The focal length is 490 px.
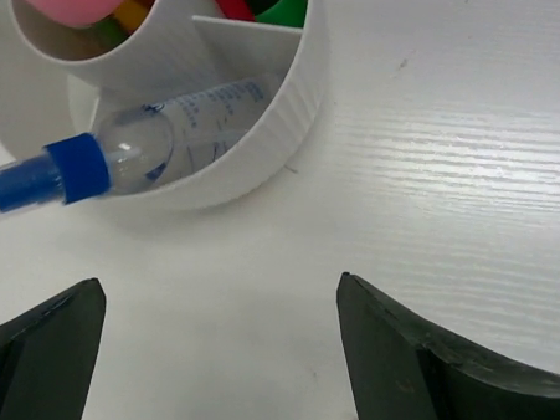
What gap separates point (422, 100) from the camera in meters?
0.260

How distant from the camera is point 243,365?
0.862 feet

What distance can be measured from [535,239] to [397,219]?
0.064 metres

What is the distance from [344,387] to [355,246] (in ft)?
0.237

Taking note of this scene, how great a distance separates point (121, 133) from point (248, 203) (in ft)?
0.342

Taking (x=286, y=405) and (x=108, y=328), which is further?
(x=108, y=328)

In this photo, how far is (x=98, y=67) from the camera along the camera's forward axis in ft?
0.551

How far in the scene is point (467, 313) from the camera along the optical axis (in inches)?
9.68

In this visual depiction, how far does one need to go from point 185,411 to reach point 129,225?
111 millimetres

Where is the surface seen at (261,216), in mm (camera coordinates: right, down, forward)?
(-11, 4, 269)

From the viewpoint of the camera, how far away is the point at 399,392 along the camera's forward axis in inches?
3.81

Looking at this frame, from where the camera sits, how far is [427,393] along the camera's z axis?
8.1 cm

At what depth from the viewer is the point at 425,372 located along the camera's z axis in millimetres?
83

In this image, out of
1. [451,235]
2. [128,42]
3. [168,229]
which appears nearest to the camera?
[128,42]

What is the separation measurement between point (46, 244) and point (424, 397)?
0.881 ft

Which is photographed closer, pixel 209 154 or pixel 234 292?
pixel 209 154

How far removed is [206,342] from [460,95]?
18.6 centimetres

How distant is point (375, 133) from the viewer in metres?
0.262

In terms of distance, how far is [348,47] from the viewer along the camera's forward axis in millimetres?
269

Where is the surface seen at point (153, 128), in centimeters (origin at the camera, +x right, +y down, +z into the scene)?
(-4.8, -3.1, 18.5)

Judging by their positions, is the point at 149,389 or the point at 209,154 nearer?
the point at 209,154

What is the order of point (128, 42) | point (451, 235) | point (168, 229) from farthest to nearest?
1. point (168, 229)
2. point (451, 235)
3. point (128, 42)

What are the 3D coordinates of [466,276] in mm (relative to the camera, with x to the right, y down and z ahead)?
(91, 33, 248)
